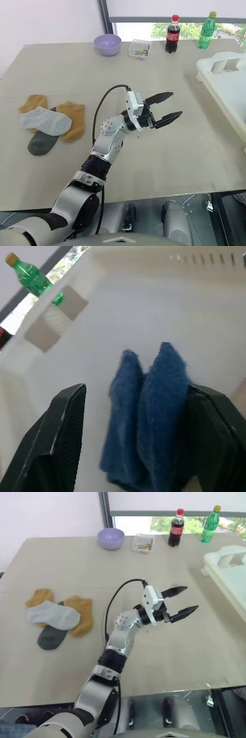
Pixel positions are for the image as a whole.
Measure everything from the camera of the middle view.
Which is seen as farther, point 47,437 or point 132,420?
point 132,420

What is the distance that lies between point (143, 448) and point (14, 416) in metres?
0.163

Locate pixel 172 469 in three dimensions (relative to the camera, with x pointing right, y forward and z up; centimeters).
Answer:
(2.0, 8.2, -4.1)

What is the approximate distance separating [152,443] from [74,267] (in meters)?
0.286

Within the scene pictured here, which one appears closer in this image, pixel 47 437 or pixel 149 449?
pixel 47 437

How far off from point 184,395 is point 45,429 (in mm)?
57

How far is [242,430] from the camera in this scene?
0.063 meters

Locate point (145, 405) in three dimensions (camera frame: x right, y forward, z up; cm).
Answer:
(1.0, 8.6, -1.6)

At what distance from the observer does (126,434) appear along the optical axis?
93mm

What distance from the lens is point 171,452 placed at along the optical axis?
0.082m

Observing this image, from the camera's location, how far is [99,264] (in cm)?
29.9

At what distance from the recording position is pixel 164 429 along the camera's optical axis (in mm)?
82

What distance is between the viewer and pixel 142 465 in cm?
9.5

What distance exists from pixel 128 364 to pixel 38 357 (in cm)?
23.5

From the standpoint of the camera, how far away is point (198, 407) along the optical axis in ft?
0.255

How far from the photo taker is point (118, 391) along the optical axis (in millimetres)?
98

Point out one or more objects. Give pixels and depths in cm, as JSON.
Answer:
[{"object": "royal-blue fabric sock", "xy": [149, 415], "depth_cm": 8.3}]

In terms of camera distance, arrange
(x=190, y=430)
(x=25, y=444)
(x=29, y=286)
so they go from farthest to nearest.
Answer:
(x=29, y=286), (x=190, y=430), (x=25, y=444)
